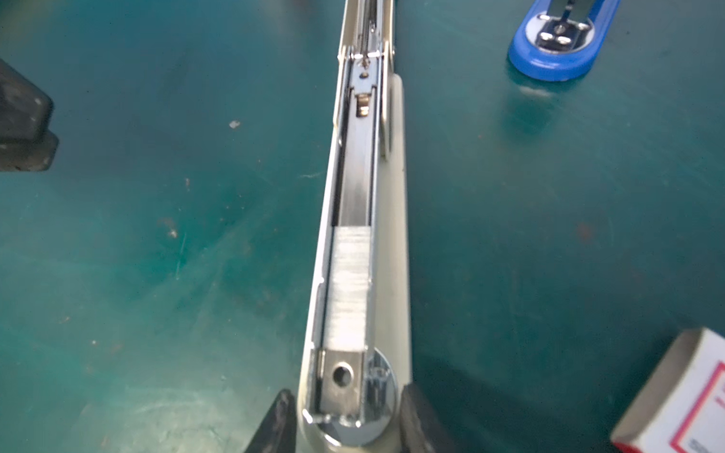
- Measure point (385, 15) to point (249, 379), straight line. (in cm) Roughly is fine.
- 16 cm
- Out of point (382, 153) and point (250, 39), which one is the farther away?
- Point (250, 39)
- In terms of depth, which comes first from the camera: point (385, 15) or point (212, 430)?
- Point (212, 430)
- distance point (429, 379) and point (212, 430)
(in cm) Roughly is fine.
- 8 cm
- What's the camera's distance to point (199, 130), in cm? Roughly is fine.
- 17 cm
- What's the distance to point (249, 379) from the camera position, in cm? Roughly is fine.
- 12 cm
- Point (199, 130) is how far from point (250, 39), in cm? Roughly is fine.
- 7 cm
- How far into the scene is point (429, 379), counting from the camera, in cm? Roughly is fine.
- 11 cm
